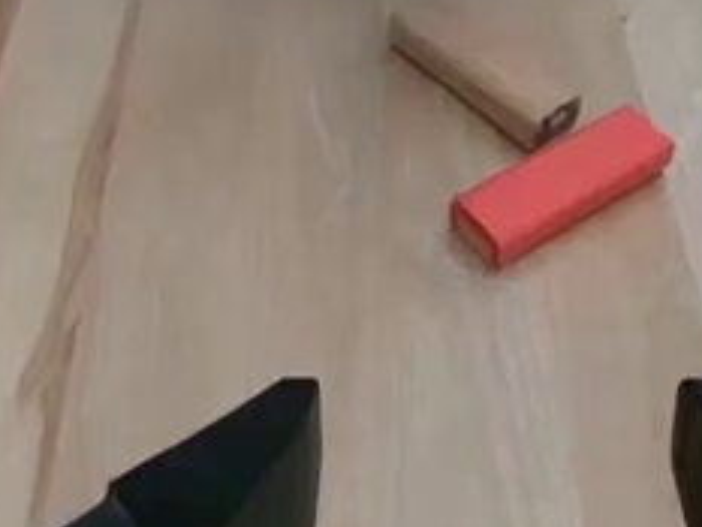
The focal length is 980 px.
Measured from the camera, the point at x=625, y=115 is 32 centimeters away.
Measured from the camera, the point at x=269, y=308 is 29 centimeters away.
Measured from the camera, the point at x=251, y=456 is 8 centimeters away.
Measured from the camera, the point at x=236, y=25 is 37 centimeters away.
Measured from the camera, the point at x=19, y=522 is 25 centimeters away.
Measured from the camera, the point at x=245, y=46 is 36 centimeters away.
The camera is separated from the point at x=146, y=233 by 31 centimeters.
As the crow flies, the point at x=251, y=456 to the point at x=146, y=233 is 24 centimeters.
